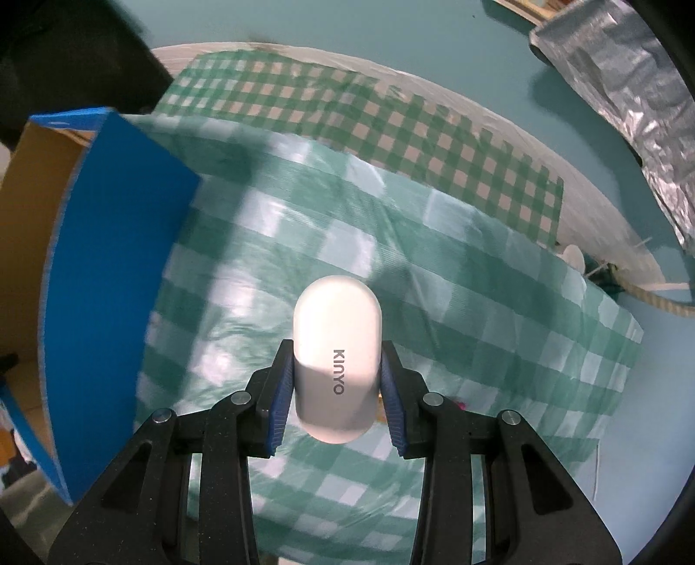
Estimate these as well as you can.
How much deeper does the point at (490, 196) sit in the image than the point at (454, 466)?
46.1 centimetres farther.
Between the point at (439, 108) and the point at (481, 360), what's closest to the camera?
The point at (481, 360) is the nearer one.
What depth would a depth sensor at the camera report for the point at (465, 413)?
6.5 centimetres, roughly.
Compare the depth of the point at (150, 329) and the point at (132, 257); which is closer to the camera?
It looks like the point at (132, 257) is nearer.
